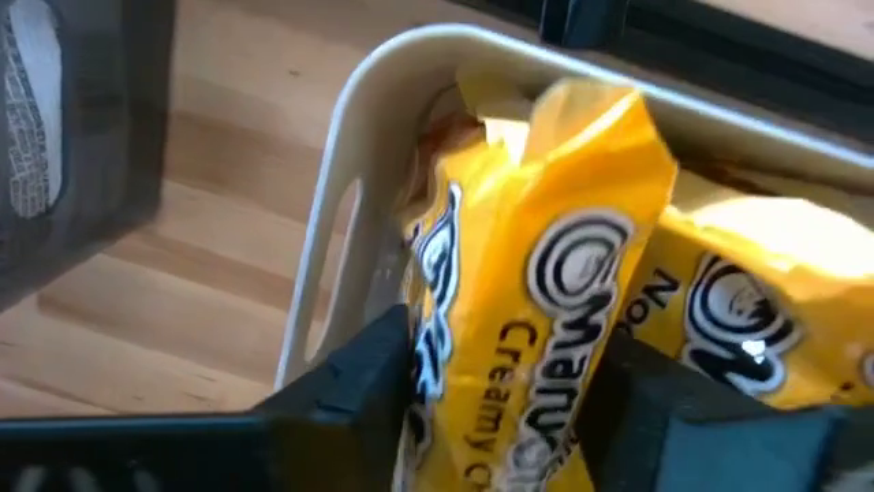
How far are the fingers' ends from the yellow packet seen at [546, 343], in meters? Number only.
0.042
